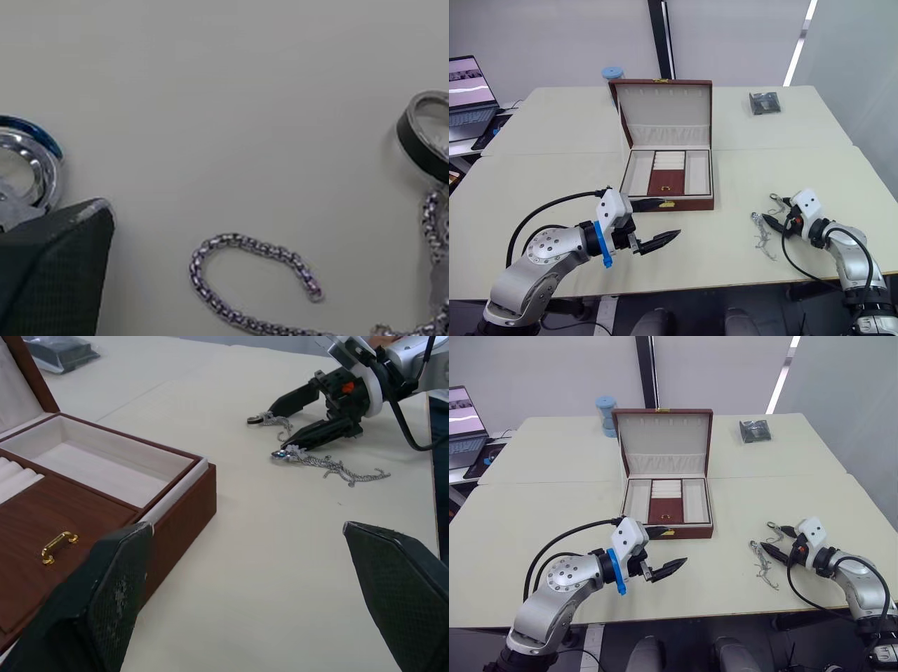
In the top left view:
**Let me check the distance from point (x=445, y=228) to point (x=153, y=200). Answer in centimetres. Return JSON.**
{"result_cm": 5.0}

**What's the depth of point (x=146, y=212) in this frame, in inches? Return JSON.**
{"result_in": 4.1}

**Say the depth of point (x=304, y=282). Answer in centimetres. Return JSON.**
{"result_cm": 9.5}

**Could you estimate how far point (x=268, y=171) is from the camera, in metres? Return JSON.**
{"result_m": 0.108}

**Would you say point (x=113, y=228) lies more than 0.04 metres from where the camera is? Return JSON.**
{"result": true}

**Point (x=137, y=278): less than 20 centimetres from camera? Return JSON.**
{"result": true}

